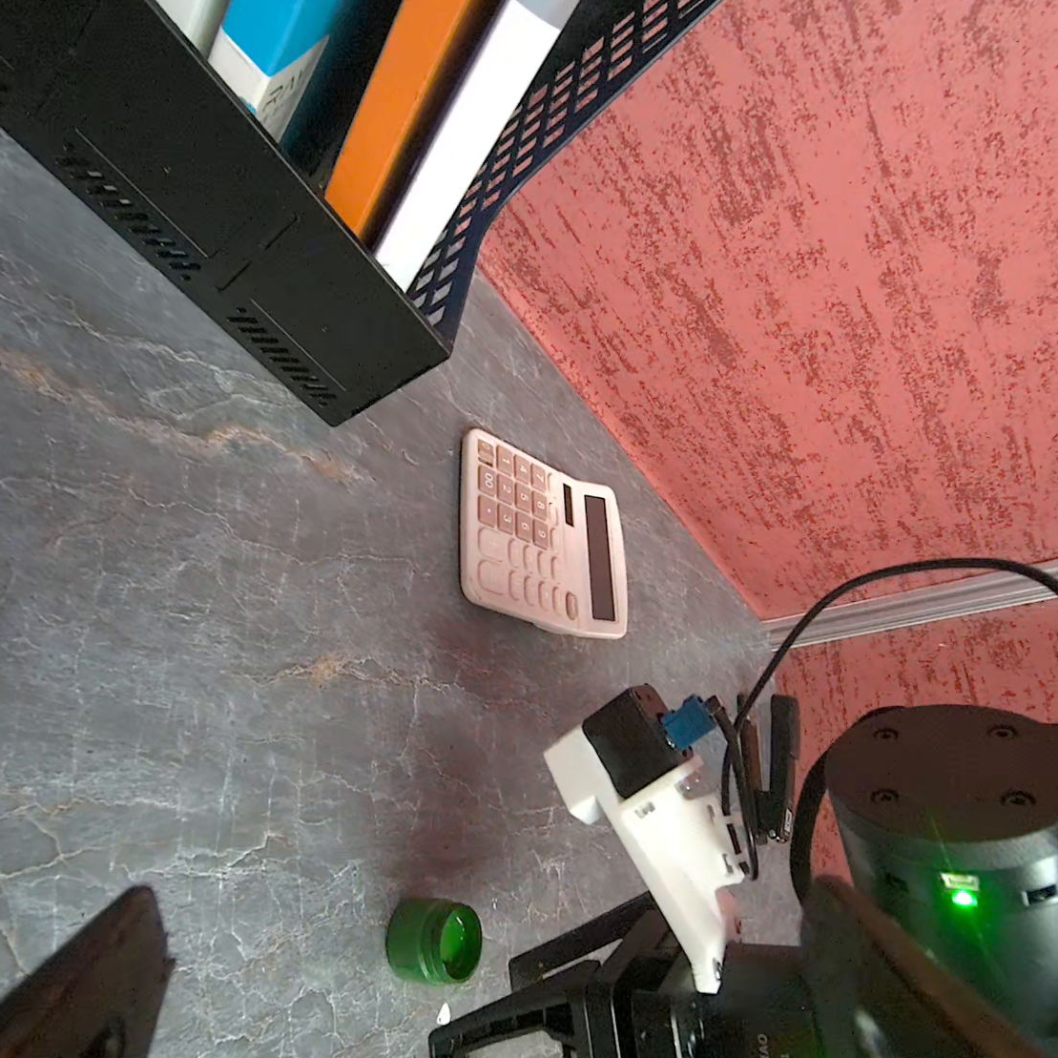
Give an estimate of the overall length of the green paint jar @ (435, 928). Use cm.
4.4 cm.

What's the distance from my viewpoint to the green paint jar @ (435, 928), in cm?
28.8 cm.

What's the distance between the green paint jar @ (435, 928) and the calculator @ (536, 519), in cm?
25.1 cm.

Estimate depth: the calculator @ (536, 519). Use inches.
17.9 in.

